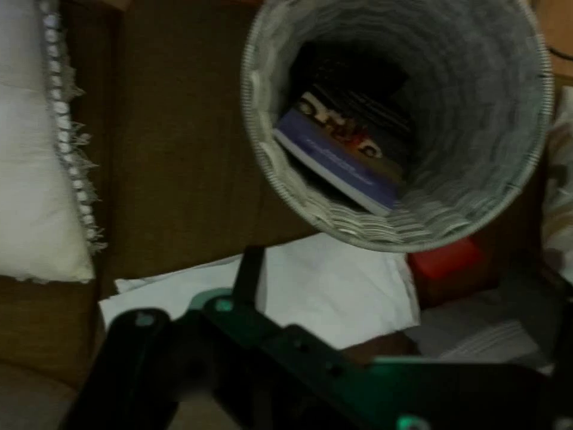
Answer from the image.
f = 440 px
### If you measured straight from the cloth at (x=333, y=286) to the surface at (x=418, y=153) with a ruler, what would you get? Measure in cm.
23.9 centimetres

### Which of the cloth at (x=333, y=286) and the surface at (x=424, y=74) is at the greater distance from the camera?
The cloth at (x=333, y=286)

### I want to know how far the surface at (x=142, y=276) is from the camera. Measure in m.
0.707 metres

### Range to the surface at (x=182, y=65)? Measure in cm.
65.8 centimetres

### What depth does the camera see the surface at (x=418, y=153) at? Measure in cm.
59.0 centimetres

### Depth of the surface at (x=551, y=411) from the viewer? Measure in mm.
71 millimetres

